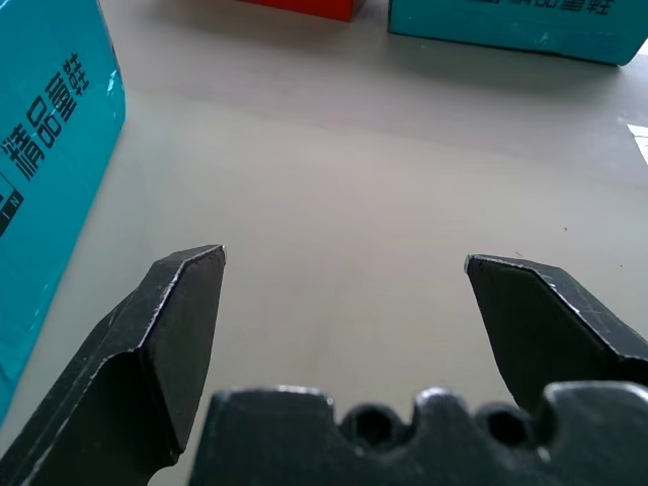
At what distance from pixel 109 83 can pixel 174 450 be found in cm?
21.2

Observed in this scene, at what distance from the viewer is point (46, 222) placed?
162 millimetres

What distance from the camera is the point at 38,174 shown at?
15.7 centimetres

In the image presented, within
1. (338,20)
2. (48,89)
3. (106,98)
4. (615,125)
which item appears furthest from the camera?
(338,20)

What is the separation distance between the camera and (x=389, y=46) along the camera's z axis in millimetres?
328

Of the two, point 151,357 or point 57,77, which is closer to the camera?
point 151,357

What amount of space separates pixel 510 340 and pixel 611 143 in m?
0.26

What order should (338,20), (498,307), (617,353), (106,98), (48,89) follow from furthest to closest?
(338,20)
(106,98)
(48,89)
(498,307)
(617,353)

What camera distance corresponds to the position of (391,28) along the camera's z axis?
0.34 meters

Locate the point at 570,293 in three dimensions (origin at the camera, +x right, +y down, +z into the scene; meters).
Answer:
(0.044, 0.009, 0.069)

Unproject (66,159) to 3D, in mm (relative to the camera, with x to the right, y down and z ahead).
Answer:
(-113, -37, 176)

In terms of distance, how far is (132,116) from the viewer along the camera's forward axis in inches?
9.67

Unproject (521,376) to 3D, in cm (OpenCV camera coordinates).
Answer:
(4.0, 2.6, 7.8)

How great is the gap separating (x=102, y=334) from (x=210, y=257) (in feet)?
0.10

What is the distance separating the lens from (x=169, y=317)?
2.55 inches

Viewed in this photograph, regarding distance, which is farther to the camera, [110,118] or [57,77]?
[110,118]

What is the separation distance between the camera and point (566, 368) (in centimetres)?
6.6

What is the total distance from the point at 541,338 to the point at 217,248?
2.82 inches

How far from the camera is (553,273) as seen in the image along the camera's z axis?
2.92 inches

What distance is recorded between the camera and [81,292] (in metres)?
0.17

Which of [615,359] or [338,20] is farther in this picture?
[338,20]

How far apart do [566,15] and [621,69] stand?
6.7cm

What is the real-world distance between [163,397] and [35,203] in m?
0.14
